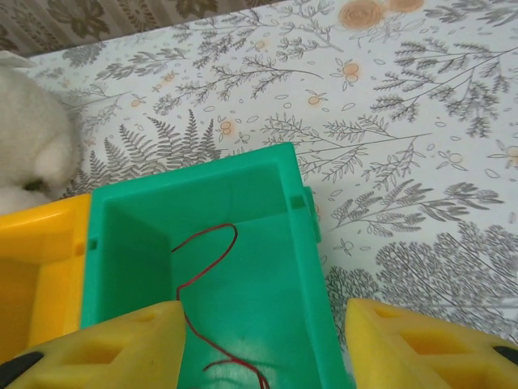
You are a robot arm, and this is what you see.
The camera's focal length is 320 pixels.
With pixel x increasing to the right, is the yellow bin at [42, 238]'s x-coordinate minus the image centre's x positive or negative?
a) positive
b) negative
b
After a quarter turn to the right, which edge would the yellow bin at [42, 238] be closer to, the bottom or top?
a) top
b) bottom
a
